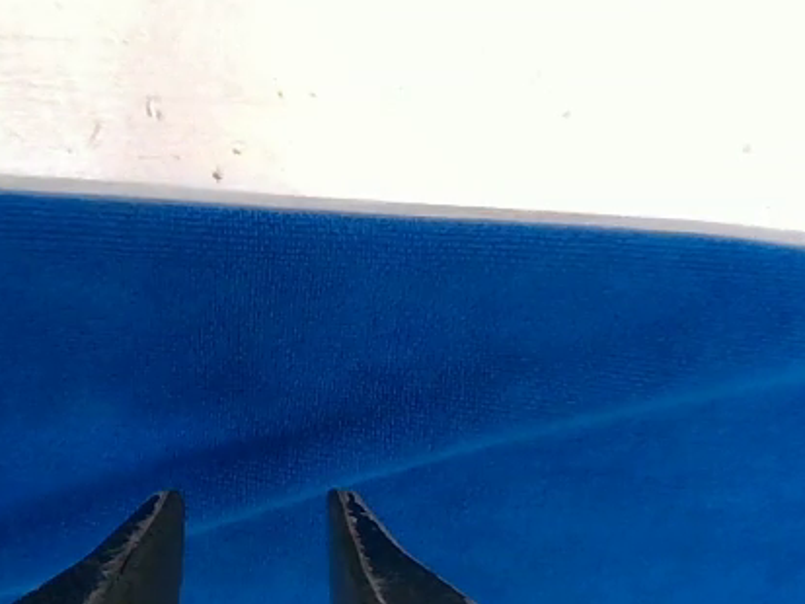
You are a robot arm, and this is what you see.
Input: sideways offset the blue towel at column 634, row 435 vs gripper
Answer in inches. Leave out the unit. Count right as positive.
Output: 3.8
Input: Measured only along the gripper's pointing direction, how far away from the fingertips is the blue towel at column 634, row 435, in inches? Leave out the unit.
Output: 1.6
